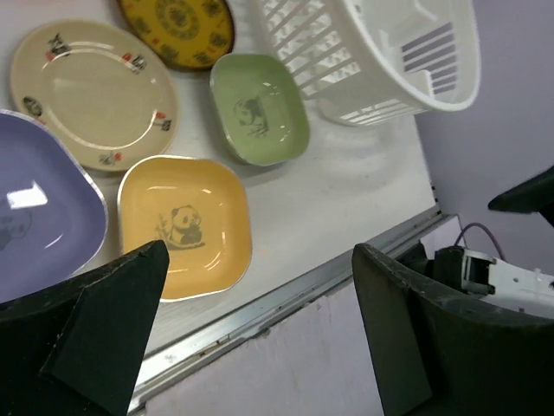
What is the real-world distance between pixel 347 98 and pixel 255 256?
25.0 centimetres

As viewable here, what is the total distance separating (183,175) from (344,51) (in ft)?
0.78

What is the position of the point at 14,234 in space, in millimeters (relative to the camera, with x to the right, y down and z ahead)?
(-215, 19, 282)

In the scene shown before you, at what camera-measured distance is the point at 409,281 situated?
0.10m

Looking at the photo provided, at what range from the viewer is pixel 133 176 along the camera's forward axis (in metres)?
0.33

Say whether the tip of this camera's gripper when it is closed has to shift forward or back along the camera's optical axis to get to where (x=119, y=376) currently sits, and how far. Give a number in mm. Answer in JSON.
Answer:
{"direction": "back", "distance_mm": 43}

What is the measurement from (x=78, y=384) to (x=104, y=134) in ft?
1.00

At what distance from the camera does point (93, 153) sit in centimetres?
32.9

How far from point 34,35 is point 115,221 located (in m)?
0.18

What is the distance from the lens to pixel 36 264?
11.35 inches

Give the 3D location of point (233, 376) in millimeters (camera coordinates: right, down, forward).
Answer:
(-43, 193, 394)

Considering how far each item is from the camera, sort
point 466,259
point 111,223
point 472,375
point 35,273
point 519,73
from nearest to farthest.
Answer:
point 472,375 → point 35,273 → point 111,223 → point 466,259 → point 519,73

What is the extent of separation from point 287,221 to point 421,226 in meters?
0.37

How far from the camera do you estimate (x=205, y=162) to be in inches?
14.60

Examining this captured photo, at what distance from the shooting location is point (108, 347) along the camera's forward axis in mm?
99

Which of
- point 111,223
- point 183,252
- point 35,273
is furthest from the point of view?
point 183,252

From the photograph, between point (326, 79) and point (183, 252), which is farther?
point (326, 79)

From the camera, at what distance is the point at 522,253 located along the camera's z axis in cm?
72.7

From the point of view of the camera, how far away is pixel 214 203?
0.41m

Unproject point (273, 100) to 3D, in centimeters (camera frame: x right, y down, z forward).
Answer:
(0.5, -15.8, 48.4)

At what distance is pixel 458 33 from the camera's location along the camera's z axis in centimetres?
60.7

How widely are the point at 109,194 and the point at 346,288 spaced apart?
0.37m

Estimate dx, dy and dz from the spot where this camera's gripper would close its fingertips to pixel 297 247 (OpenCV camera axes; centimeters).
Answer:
(4.3, 3.4, 33.3)

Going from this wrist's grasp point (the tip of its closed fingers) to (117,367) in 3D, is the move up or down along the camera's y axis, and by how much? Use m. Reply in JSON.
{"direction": "down", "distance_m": 0.032}

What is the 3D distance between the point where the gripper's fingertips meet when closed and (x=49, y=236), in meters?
0.24

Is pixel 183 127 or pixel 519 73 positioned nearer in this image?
pixel 183 127
